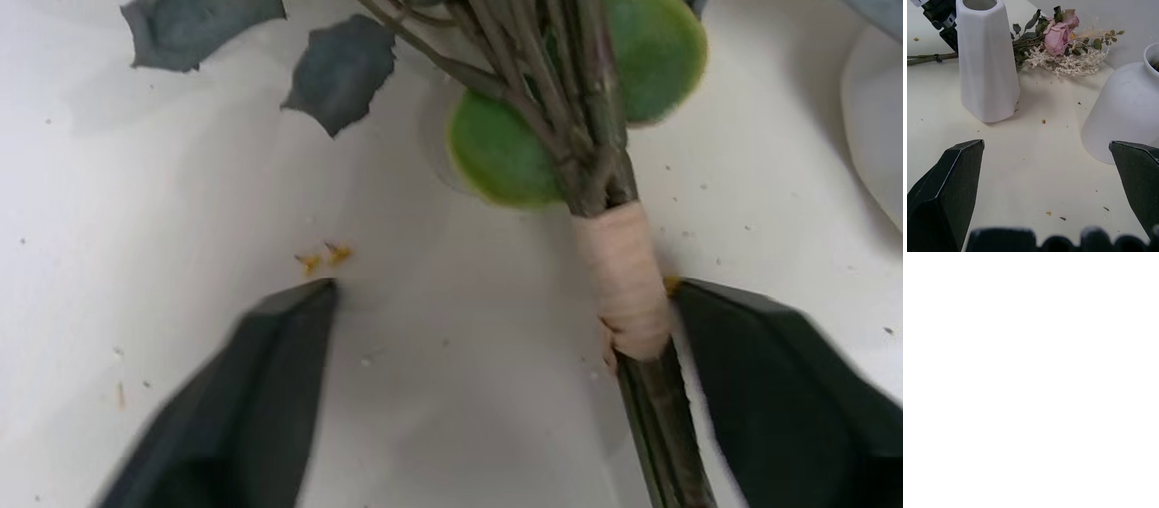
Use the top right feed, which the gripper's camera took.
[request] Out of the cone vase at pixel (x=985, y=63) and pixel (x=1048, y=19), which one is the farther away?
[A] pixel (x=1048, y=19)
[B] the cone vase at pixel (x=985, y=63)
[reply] [A]
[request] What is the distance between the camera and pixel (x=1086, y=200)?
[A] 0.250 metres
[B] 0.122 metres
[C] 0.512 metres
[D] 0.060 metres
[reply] [A]
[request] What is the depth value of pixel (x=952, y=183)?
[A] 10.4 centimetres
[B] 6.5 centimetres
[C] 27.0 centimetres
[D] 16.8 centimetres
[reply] [B]
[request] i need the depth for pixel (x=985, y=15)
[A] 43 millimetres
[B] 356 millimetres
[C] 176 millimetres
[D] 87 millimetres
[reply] [C]
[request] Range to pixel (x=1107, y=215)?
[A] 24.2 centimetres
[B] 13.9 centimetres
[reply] [A]
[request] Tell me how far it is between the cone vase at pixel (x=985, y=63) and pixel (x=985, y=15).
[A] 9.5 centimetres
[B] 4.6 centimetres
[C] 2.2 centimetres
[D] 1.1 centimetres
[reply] [B]
